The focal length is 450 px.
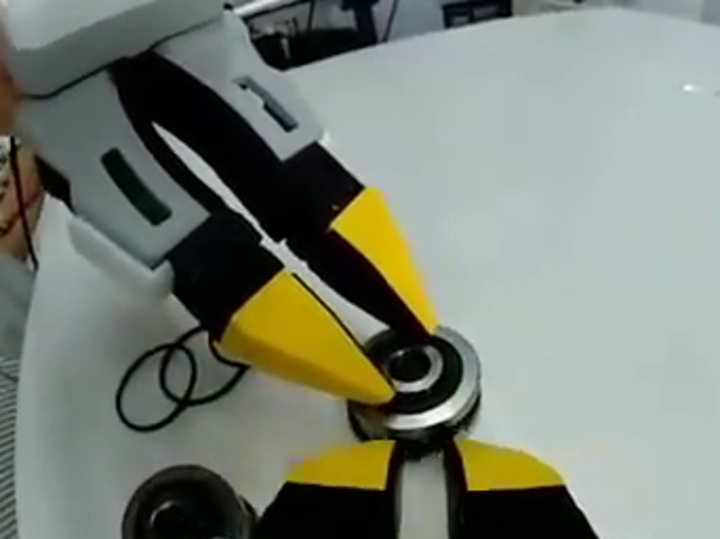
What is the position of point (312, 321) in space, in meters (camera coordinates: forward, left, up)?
(0.111, 0.012, -0.013)

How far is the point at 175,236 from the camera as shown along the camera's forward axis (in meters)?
0.103

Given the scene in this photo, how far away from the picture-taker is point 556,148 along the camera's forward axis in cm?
26.9

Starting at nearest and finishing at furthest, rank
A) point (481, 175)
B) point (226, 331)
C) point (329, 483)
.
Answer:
point (329, 483) → point (226, 331) → point (481, 175)

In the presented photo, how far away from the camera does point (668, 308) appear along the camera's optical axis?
0.148 m

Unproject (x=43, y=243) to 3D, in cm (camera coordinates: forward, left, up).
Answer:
(30.6, 26.7, 1.3)

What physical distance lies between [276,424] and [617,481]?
0.364ft

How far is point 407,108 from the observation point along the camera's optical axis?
371 millimetres

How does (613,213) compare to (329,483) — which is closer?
(329,483)

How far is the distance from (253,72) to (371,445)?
0.382ft

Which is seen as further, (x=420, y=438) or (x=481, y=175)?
(x=481, y=175)

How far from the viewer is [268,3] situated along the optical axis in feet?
1.847

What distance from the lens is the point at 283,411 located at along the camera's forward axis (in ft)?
0.498

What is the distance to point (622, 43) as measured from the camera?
510 millimetres

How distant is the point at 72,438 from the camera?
0.151 meters

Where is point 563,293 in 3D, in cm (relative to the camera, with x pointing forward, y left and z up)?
(16.8, -8.2, -1.1)

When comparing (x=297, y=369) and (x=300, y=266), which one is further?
(x=300, y=266)

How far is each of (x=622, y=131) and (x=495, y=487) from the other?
0.963ft

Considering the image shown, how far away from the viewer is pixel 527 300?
17.0 centimetres

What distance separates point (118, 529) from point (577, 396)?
16.3 cm

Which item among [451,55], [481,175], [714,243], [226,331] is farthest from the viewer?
[451,55]

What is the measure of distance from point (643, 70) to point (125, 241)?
52.1cm

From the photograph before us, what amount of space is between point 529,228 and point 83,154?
0.624 ft
